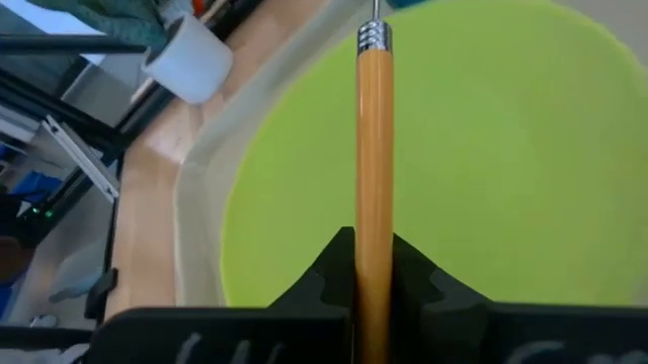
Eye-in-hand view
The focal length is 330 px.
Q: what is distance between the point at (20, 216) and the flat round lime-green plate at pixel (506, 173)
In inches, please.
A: 29.0 inches.
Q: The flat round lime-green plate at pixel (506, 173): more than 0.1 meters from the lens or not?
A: Yes.
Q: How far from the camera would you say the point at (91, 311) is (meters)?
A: 0.353 meters.
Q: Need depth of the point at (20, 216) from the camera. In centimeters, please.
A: 56.2 centimeters.
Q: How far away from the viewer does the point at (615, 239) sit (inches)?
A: 4.5 inches.
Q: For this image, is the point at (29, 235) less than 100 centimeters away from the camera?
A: Yes.
